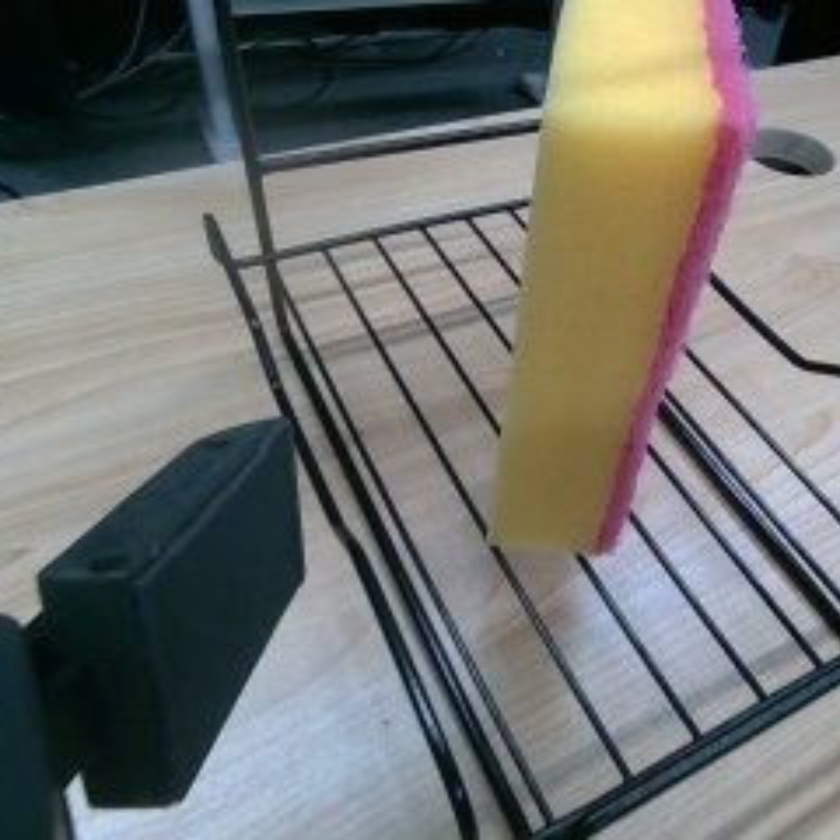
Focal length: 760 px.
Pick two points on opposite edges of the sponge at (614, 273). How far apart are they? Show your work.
Actual size ≈ 2.8 cm
Opposite edges: (527, 262), (701, 284)
Size in pixels = √((701 − 527)² + (284 − 262)²) = 175 px
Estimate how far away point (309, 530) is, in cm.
22.1
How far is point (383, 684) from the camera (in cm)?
19.3
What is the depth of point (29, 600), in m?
0.198
